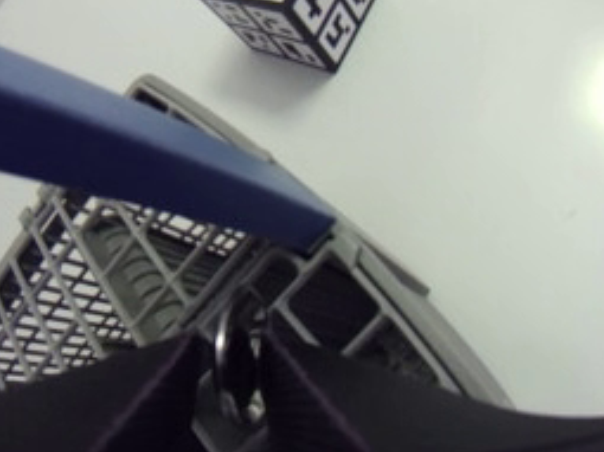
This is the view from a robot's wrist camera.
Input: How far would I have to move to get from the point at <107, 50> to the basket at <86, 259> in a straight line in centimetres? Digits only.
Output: 26.5
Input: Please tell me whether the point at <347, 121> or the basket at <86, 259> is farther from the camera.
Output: point at <347, 121>
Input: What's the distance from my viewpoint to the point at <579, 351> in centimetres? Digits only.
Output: 19.1
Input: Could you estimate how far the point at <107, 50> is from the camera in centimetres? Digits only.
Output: 35.6
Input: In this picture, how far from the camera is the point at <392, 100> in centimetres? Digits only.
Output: 25.3
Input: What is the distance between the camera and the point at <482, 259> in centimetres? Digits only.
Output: 21.8
